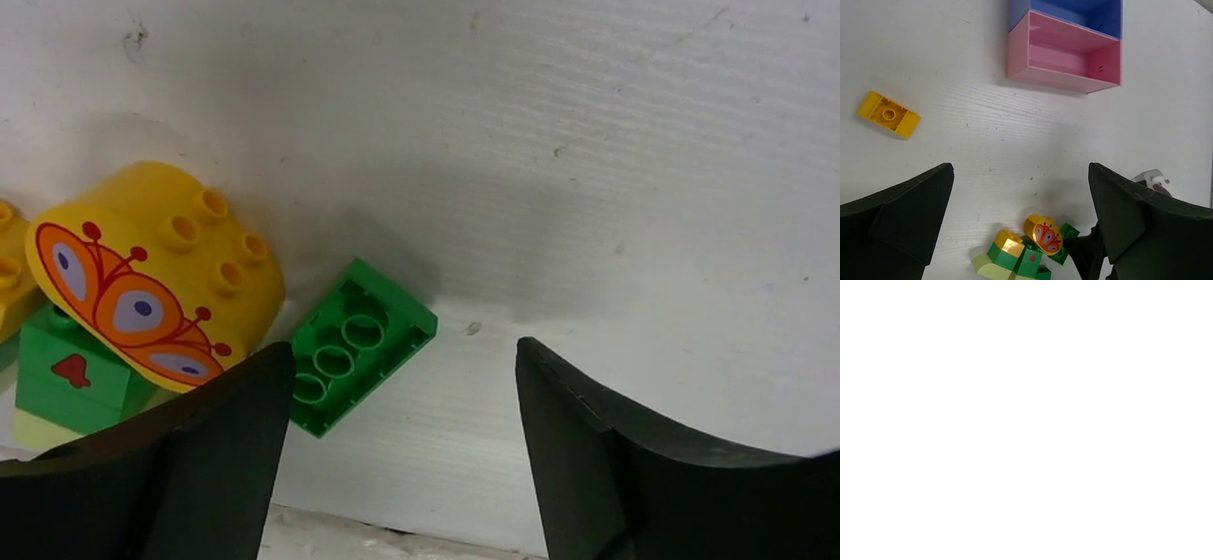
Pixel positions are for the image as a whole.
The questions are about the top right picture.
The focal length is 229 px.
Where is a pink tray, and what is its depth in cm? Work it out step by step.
Position in the image: (1064, 55)
Opposite edges: (1008, 43), (1121, 62)
Span in the image = √((1121 − 1008)² + (62 − 43)²) = 115 px
Physical span ≈ 17.9 cm
Depth = focal length × physical span ÷ span in the image = 229 × 17.9 ÷ 115 = 35.6 cm
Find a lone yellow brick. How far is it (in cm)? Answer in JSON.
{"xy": [888, 114], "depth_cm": 26.6}
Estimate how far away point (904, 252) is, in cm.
9.4
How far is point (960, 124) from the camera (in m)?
0.318
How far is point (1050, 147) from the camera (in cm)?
38.6
